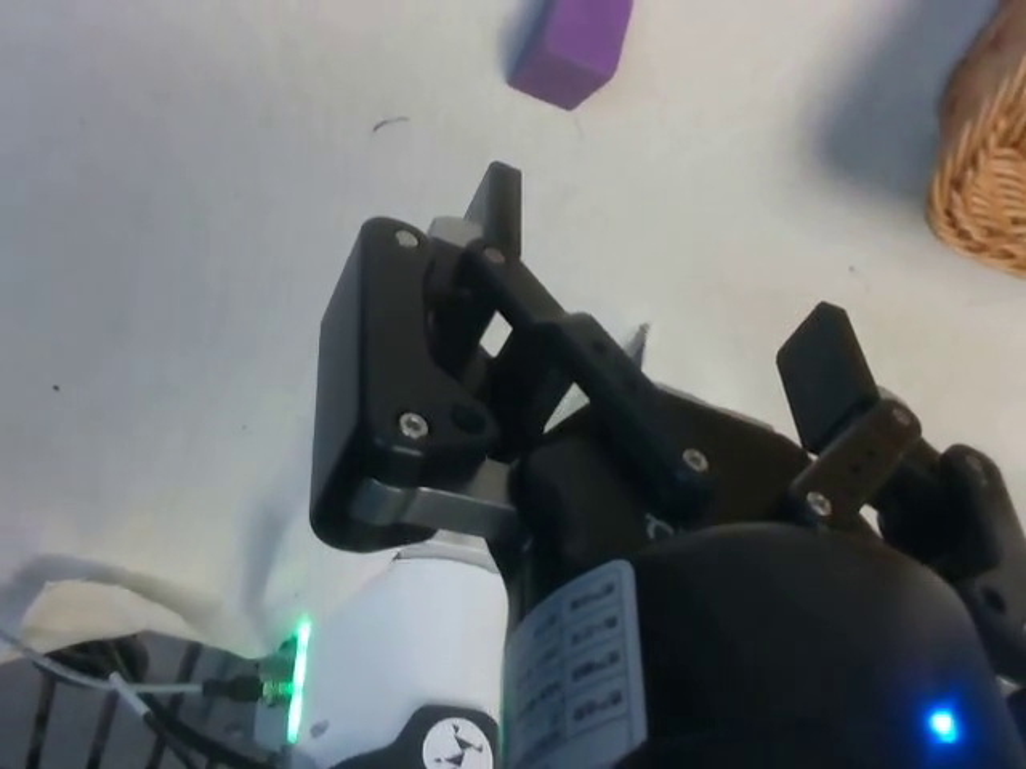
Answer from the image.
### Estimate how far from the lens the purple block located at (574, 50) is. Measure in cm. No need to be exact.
35 centimeters.

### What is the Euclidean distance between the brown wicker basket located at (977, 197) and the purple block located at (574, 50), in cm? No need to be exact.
17 centimeters.

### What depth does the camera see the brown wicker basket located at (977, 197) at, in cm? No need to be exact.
38 centimeters.

